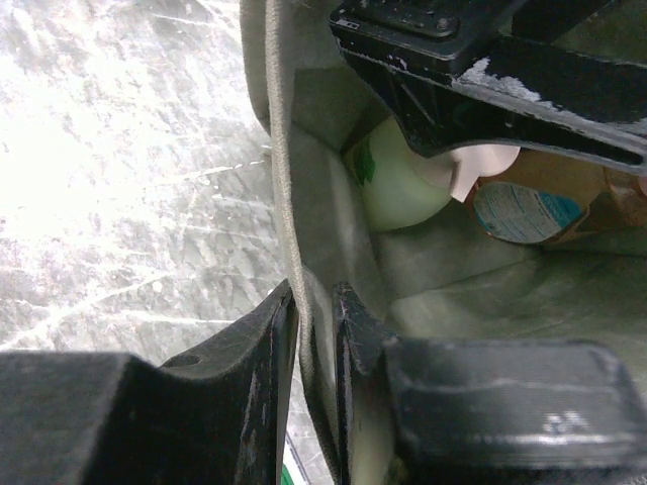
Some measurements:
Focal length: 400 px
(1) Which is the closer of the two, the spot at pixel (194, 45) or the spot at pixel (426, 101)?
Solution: That would be the spot at pixel (426, 101).
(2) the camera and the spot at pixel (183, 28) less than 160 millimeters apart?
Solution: No.
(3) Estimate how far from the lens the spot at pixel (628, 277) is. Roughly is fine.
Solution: That's 302 millimeters.
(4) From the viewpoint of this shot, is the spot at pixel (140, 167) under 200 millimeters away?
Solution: No.
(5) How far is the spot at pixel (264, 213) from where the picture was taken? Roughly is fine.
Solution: Somewhere near 354 millimeters.
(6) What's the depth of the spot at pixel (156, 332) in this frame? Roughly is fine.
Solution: The spot at pixel (156, 332) sits about 324 millimeters away.
